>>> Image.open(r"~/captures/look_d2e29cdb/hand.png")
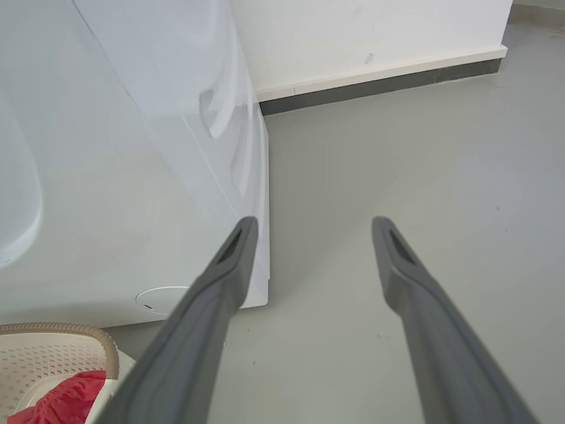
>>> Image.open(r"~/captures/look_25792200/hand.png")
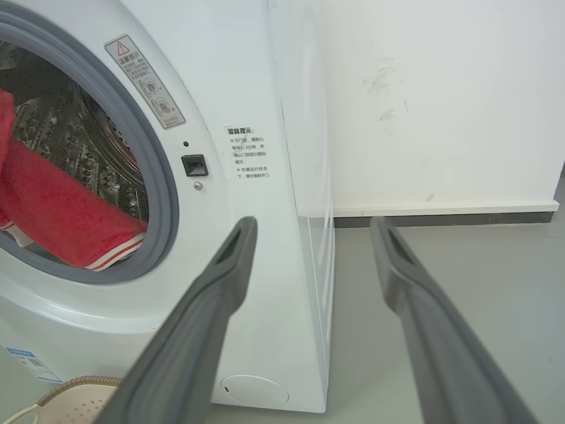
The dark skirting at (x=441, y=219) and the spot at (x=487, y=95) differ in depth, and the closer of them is the spot at (x=487, y=95).
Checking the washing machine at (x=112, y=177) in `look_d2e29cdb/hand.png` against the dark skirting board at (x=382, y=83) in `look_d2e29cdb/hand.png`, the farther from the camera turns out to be the dark skirting board.
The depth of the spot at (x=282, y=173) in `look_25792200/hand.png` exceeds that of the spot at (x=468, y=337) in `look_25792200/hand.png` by 7.9 inches.
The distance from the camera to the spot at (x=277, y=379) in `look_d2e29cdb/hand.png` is 16.5 inches.
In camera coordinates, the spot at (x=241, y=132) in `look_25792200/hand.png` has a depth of 9.9 inches.
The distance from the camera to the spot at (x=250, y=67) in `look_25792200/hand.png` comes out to 8.8 inches.
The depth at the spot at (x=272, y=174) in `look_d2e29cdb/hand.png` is 28.3 inches.
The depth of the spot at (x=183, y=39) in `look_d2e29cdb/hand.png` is 12.0 inches.
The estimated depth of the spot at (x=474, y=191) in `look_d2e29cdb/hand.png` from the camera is 21.5 inches.
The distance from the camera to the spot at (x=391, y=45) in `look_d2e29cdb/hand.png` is 28.8 inches.
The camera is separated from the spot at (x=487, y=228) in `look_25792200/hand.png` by 34.5 inches.
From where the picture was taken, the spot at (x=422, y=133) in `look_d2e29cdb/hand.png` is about 27.0 inches away.
